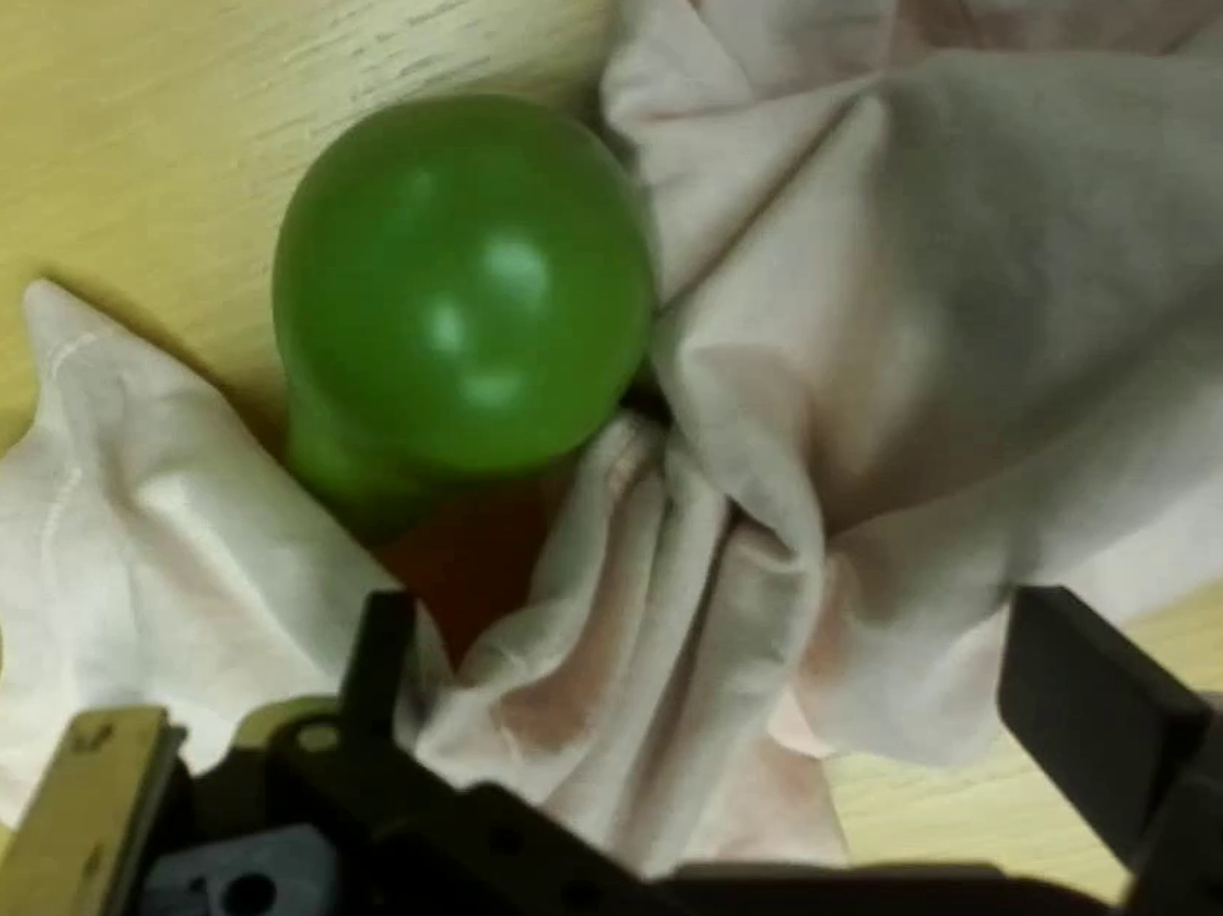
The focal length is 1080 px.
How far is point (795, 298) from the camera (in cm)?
19.0
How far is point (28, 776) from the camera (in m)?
0.271
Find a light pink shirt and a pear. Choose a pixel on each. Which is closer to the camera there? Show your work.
Light pink shirt: at (879, 353), depth ≈ 19.1 cm
Pear: at (466, 286), depth ≈ 16.0 cm
Compare the depths: 16.0 < 19.1
Closer: pear
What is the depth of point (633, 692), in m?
0.197
